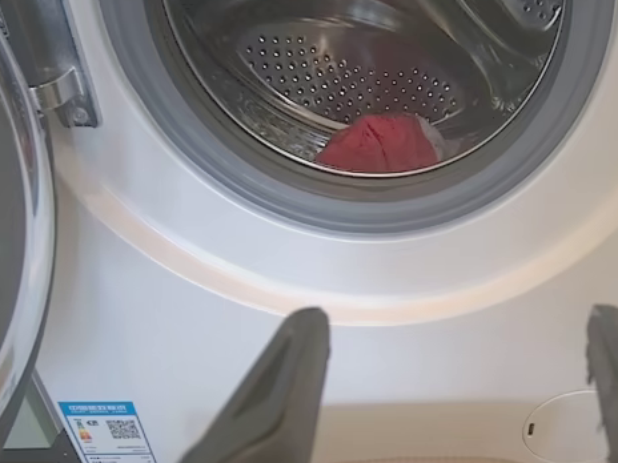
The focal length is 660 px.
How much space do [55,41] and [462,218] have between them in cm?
30.1

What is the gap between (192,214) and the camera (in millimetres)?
539

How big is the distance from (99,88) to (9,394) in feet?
0.738

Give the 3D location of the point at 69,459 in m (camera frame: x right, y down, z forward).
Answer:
(-0.236, 0.232, 0.734)

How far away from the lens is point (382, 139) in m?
0.693

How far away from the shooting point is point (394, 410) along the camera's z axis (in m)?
0.619

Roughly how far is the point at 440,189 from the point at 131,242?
0.236 meters

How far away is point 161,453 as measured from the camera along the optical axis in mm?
695

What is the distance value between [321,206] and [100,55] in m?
0.178

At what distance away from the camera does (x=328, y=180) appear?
53.8cm

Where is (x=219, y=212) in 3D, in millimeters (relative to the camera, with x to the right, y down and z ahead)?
(-66, -15, 535)

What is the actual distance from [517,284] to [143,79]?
1.036 feet

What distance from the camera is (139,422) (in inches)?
26.48

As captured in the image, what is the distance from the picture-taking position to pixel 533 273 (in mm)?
519

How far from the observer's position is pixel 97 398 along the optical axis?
2.159 ft

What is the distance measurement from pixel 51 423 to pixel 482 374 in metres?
0.415

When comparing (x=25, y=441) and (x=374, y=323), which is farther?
(x=25, y=441)

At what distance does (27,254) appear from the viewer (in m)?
0.355

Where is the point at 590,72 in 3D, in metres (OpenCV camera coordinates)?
(0.190, -0.111, 0.426)

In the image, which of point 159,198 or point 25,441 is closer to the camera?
point 159,198
